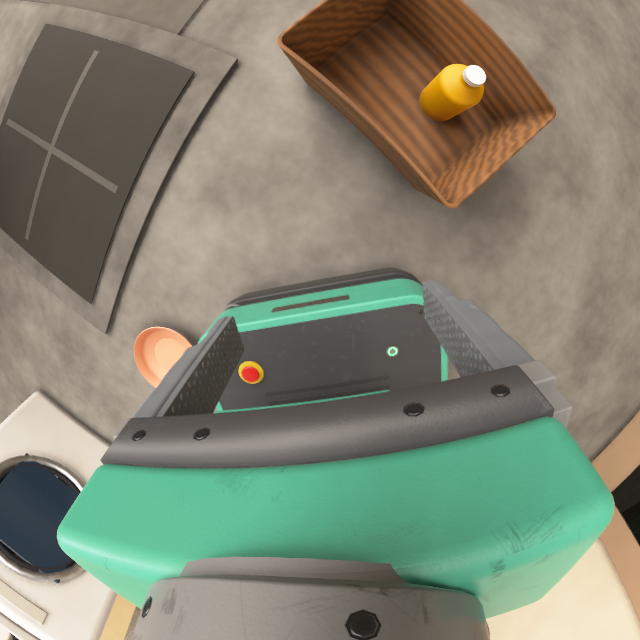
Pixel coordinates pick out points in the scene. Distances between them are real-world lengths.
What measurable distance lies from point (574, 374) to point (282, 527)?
1.202m

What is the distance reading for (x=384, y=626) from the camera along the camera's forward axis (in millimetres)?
24

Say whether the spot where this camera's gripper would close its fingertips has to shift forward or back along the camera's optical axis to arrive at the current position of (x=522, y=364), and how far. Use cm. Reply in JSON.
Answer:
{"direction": "back", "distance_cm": 10.2}

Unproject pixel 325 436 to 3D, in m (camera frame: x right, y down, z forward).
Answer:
(0.001, 0.024, 0.064)

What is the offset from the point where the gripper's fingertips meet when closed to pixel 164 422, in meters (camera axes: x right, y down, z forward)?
(-0.048, 0.030, -0.107)

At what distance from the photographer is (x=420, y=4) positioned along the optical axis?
39.8 cm

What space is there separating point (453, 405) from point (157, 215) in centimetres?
83.4

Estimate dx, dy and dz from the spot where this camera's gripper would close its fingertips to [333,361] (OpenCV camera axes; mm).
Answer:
(18, 74, 377)

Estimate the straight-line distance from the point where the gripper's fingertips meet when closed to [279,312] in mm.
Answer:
379

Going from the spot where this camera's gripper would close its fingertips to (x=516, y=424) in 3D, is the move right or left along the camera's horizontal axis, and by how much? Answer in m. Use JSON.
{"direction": "right", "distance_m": 0.034}

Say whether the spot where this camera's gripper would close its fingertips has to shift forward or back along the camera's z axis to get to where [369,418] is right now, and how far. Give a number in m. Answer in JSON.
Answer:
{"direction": "back", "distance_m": 0.119}

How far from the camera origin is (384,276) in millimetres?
647

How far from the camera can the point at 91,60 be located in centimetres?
50.9

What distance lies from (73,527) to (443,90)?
26.20 inches

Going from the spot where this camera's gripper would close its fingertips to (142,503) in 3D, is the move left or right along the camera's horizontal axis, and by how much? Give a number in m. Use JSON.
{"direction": "left", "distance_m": 0.041}

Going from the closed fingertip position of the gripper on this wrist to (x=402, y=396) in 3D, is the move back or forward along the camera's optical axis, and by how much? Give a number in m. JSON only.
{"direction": "back", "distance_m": 0.115}

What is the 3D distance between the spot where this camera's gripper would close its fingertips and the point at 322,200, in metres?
0.575

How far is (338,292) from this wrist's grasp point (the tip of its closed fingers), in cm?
41.2

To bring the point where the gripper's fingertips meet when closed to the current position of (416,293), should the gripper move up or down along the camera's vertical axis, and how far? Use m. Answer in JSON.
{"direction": "up", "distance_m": 0.043}

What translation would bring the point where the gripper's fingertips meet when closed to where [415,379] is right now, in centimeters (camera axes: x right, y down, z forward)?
(17.2, 11.2, 38.7)
